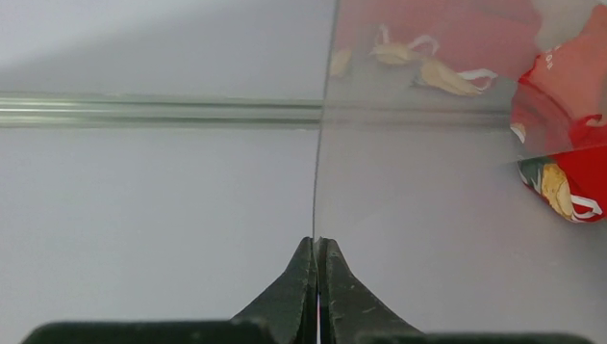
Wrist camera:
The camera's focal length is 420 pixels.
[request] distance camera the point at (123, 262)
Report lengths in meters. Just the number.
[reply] 0.438
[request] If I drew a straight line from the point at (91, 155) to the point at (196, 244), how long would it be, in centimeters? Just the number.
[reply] 18.6
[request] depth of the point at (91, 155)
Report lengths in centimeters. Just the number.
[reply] 52.4
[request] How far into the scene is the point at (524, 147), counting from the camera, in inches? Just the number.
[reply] 23.7
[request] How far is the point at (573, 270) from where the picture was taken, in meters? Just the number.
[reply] 0.501
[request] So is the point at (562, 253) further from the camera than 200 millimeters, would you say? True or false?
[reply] true
